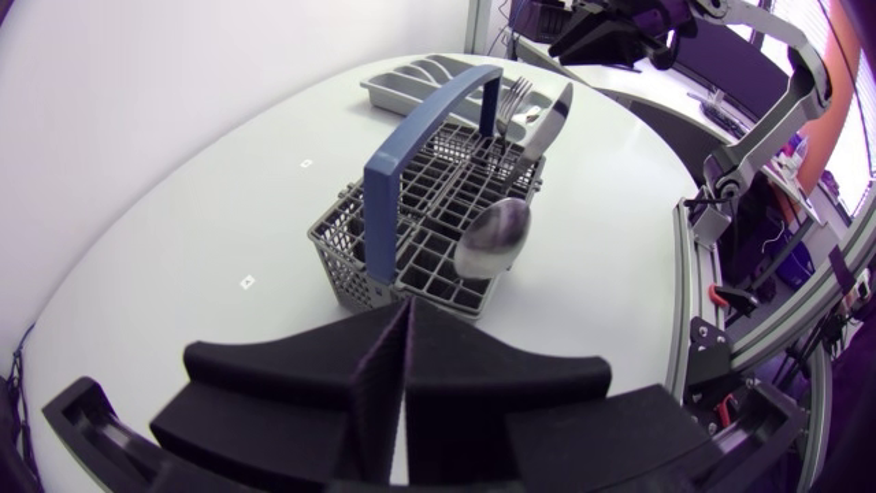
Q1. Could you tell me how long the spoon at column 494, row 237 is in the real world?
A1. 4.9 centimetres

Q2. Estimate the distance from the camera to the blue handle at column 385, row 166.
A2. 15.2 centimetres

